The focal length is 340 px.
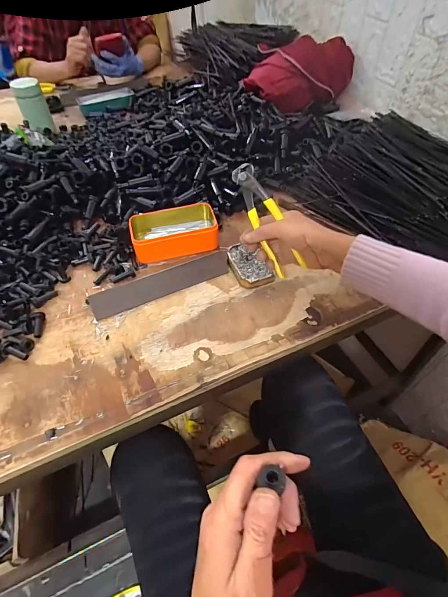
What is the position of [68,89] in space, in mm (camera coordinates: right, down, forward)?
(-460, -617, 1019)

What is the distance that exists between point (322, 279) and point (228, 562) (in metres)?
0.416

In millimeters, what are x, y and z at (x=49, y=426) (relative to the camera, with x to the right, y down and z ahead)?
(-208, 153, 410)

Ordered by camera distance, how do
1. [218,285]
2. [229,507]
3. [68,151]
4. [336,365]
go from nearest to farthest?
[229,507], [218,285], [68,151], [336,365]

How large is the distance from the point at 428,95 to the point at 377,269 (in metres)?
0.519

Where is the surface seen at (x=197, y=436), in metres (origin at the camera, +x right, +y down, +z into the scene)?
(-0.083, 0.440, 1.099)

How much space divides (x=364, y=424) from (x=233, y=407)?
41.3 cm

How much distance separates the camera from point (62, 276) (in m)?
0.556

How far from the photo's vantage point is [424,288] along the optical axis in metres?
0.371

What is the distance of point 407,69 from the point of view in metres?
0.700

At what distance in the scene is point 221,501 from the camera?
0.239 m

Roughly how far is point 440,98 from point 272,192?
36.6cm

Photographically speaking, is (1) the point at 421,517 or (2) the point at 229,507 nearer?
(2) the point at 229,507

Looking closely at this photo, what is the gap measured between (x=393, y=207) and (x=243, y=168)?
0.305m

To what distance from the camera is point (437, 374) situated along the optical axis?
927 mm

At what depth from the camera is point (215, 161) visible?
659 mm

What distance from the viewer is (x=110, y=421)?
0.413 metres

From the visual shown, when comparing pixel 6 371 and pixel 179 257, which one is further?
pixel 179 257

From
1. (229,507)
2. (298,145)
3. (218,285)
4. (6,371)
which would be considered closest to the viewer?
(229,507)

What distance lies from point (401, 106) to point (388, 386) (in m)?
0.783

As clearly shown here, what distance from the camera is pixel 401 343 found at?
1.008 m

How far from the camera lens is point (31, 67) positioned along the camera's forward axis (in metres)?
1.005

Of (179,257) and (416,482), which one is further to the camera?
(416,482)
